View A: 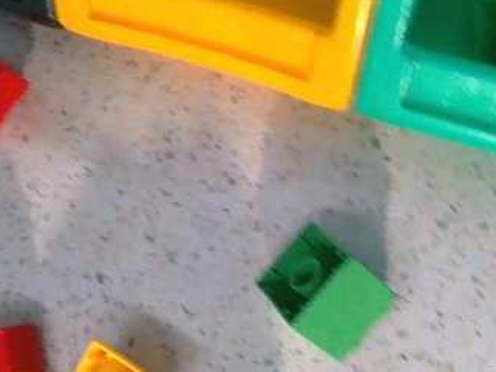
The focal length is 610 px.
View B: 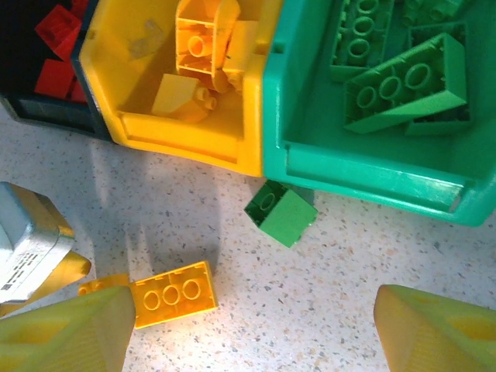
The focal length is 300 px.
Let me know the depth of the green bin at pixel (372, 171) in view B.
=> 6.4in.
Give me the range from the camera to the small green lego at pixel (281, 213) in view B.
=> 7.4in.
